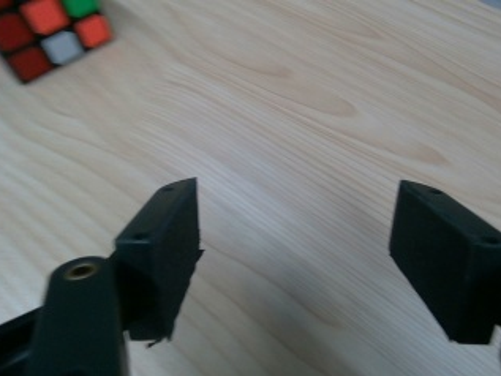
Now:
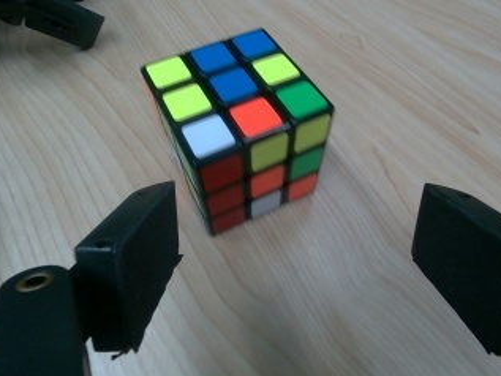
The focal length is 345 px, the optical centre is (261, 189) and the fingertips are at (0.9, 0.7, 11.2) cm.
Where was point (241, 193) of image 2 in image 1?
[22, 28]
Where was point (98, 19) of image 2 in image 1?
out of view
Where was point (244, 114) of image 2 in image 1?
out of view
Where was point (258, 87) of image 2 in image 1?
out of view
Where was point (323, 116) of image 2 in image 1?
out of view
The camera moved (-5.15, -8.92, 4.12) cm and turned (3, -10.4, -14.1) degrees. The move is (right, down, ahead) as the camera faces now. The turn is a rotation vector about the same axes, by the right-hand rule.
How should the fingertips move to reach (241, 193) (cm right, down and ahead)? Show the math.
Match in image 1: (22, 28)
Lens distortion: small
Corrected for the turn = (22, 28) rotated by (-3, 10.4, 14.1) degrees = (146, 22)
Shift in y = 22 − 193 = -171 px
Pixels from centre = 22 − 189 = -167 px
Depth = (focal length × move down − pixels from centre × move ahead) ÷ shift = (345 × (-8.92) − (-167) × 4.12) ÷ (-171) = (-3077.4 − (-688.04)) ÷ (-171) = -2389.36 ÷ (-171) = 14.0 cm
Right of the camera = (x − centre x) × depth ÷ focal length = (241 − 261) × 14.0 ÷ 345 = -0.8 cm
Down from the camera = (y − centre y) × depth ÷ focal length = (193 − 189) × 14.0 ÷ 345 = 0.2 cm
From the fingertips = (right, down, depth) − fingertips = (-0.8, 0.2, 14.0) − (0.9, 0.7, 11.2) = (-1.7, -0.5, 2.8) cm
Would closing now pinch that exact spot? no
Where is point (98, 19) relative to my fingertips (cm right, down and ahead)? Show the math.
Match in image 1: out of view, so can't triangulate
Depth ≈ 21.6 cm
Right of the camera = (x − centre x) × depth ÷ focal length = (98 − 261) × 21.6 ÷ 345 = -10.2 cm
Down from the camera = (y − centre y) × depth ÷ focal length = (19 − 189) × 21.6 ÷ 345 = -10.6 cm
From the fingertips = (right, down, depth) − fingertips = (-10.2, -10.6, 21.6) − (0.9, 0.7, 11.2) = (-11.1, -11.3, 10.4) cm
Would closing now pinch that exact spot? no
